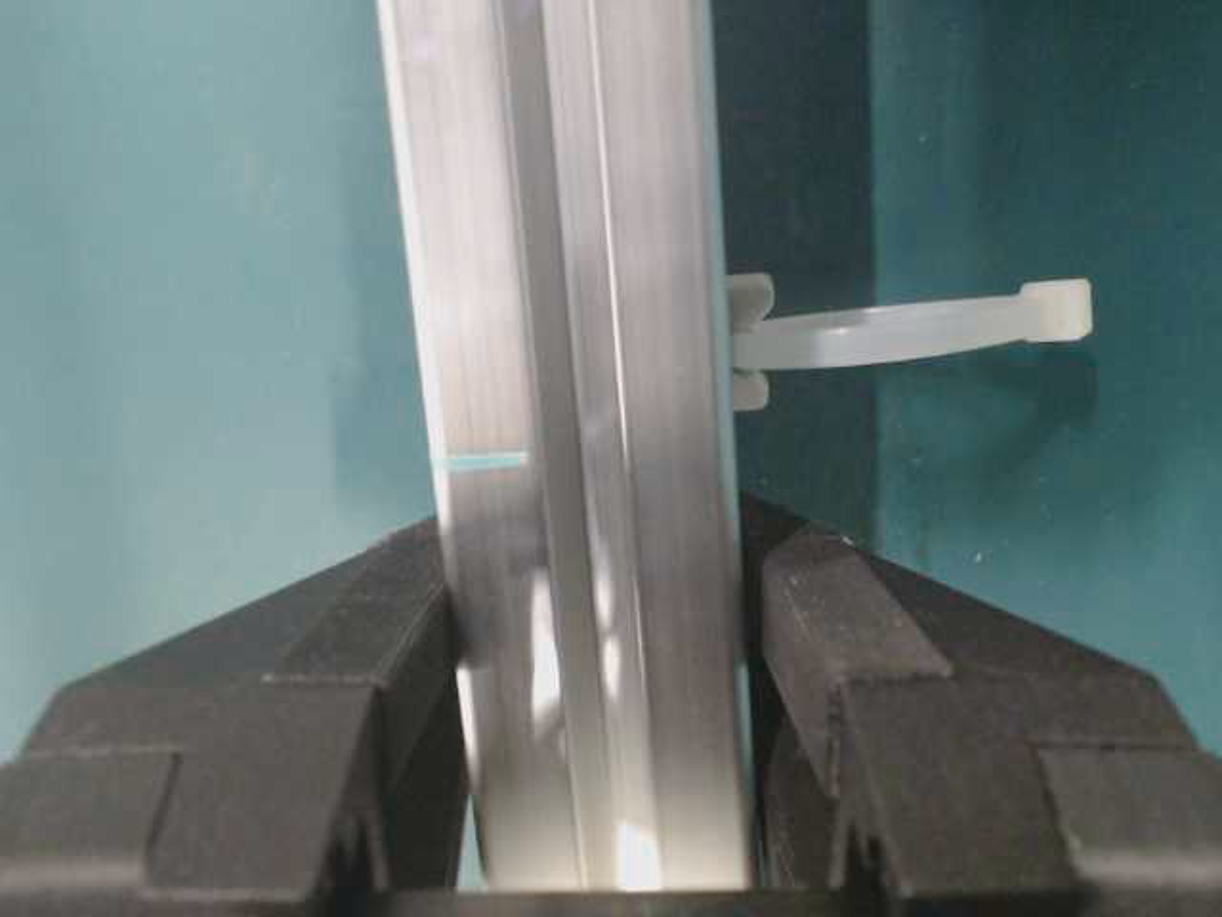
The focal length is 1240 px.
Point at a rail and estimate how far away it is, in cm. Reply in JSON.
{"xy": [575, 344], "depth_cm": 11.1}
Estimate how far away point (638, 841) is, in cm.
11.9
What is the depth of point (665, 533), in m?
0.11
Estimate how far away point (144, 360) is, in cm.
16.1
